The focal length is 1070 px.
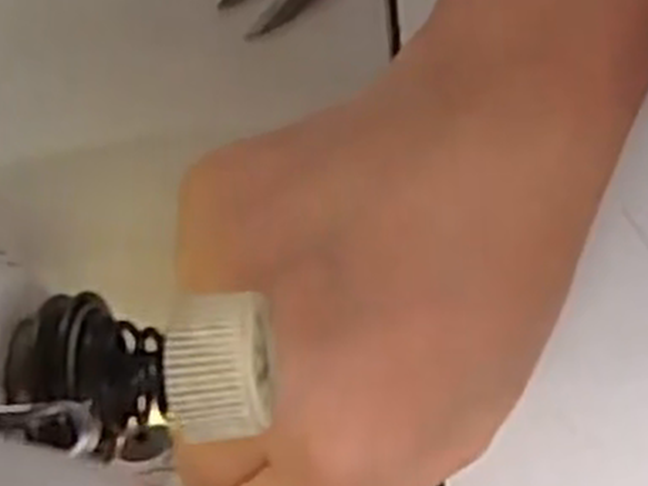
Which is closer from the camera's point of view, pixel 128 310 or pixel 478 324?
pixel 478 324

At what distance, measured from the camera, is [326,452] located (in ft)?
0.668

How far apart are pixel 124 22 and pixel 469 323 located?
162mm

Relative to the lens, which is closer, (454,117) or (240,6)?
(454,117)

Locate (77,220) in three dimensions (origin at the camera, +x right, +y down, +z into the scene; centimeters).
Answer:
(-6.7, -0.7, 30.3)

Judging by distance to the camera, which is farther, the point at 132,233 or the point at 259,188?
the point at 132,233

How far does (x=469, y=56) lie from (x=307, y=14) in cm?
8.6

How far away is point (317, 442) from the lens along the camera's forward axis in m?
0.204

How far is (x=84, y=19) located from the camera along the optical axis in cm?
32.3

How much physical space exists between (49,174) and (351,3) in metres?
0.097

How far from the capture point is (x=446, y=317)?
210 mm

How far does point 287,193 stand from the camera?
0.727 ft

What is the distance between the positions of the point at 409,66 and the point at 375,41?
2.62 inches

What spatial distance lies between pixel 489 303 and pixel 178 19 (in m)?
0.149

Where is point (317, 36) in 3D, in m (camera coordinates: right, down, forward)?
(-0.002, -0.060, 0.306)

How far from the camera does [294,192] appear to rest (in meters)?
0.222

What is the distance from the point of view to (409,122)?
229mm

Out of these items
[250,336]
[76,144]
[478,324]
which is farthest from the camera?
[76,144]

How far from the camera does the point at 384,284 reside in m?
0.212

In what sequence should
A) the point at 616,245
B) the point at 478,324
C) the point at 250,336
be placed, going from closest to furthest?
the point at 250,336
the point at 478,324
the point at 616,245

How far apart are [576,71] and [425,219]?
0.049 meters

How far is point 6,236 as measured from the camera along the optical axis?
1.003 ft

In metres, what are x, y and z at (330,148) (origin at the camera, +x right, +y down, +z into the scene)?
(0.001, -0.020, 0.229)
